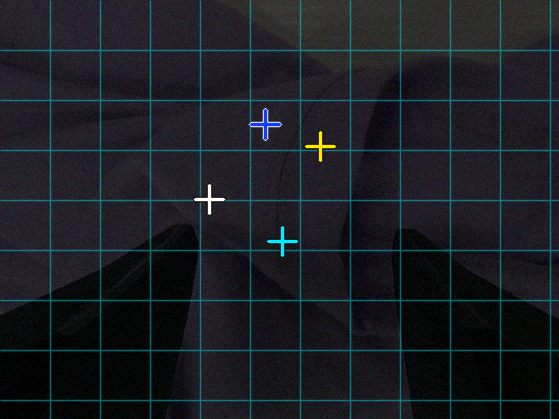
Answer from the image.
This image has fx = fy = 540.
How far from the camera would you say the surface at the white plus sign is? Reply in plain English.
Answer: Close to 6.3 inches.
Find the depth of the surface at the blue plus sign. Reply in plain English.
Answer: Around 6.3 inches.
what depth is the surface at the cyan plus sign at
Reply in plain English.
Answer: Its depth is about 6.0 inches.
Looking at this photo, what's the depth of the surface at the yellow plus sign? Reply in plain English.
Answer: That's 5.8 inches.
